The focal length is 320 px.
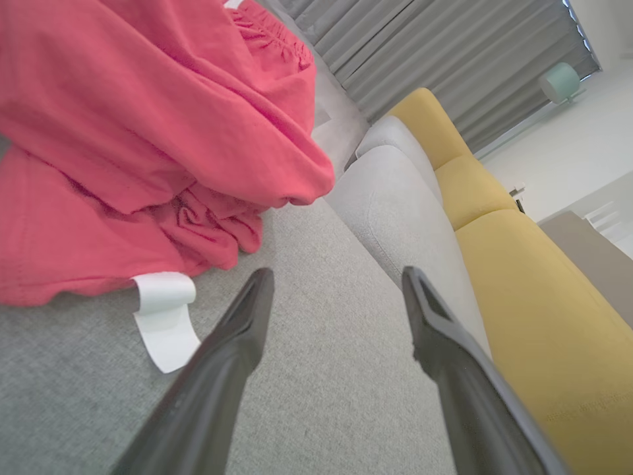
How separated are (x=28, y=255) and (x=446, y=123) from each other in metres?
2.91

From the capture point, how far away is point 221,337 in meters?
0.08

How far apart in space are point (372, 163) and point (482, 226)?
740mm

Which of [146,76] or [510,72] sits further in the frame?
[510,72]

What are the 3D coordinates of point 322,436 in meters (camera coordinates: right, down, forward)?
(0.004, 0.123, 0.192)

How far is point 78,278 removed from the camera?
5.11 inches

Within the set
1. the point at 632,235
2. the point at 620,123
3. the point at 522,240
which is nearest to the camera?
the point at 522,240

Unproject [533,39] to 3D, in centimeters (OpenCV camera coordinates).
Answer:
(200.4, -183.7, 285.8)

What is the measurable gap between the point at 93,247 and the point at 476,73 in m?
3.74

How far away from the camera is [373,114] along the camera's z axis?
343.1 centimetres

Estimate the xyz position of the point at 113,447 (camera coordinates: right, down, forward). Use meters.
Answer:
(-0.079, 0.081, 0.122)

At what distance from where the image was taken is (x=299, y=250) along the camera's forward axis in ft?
0.94

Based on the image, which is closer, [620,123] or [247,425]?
[247,425]

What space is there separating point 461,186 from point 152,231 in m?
2.15

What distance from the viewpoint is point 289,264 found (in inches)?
10.27

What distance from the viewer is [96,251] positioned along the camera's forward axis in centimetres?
13.9

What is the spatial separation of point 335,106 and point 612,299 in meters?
2.17

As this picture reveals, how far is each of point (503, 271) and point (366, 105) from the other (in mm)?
2724

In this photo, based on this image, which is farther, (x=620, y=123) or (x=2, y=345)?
(x=620, y=123)

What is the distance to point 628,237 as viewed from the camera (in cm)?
154.1

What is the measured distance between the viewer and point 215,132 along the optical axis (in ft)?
0.51

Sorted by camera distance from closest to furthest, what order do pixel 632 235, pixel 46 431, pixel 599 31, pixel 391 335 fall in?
pixel 46 431 < pixel 391 335 < pixel 632 235 < pixel 599 31

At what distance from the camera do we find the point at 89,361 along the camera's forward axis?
0.432ft
